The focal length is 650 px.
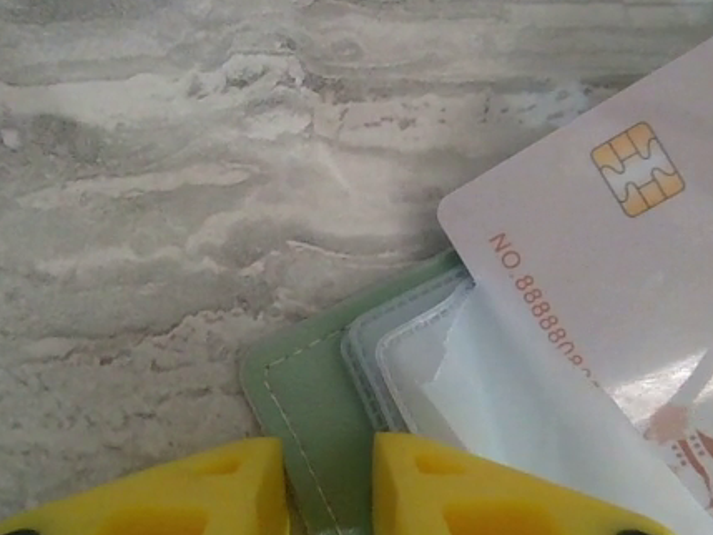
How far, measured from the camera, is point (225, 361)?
0.10 m

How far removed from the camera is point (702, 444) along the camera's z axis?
0.09 m

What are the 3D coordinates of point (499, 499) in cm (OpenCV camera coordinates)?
(1.5, 2.5, 7.2)

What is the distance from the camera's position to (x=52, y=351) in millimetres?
89

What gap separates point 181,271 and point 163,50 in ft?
0.11

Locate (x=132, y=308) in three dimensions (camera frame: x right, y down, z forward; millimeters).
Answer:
(-32, 6, 92)

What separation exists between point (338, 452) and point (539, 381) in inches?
1.19

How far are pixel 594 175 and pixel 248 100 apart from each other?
0.05 meters

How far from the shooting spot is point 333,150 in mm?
103

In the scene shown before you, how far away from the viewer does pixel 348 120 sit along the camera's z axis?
104mm

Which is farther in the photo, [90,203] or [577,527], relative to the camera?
[90,203]

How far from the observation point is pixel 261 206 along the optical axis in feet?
0.33

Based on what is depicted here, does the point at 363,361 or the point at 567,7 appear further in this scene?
the point at 567,7

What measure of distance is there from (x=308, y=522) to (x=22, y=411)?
0.140ft

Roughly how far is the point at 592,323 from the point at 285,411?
1.78 inches

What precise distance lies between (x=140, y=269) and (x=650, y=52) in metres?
0.10

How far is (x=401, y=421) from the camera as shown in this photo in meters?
0.09

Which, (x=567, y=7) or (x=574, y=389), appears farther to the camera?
(x=567, y=7)

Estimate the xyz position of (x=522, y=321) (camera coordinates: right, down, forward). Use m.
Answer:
(0.024, 0.008, 0.095)

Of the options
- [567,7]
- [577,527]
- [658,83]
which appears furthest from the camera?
[567,7]

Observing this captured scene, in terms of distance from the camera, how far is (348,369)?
0.10m

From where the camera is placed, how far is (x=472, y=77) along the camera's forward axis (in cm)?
11.1

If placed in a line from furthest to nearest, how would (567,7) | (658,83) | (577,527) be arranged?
(567,7) → (658,83) → (577,527)
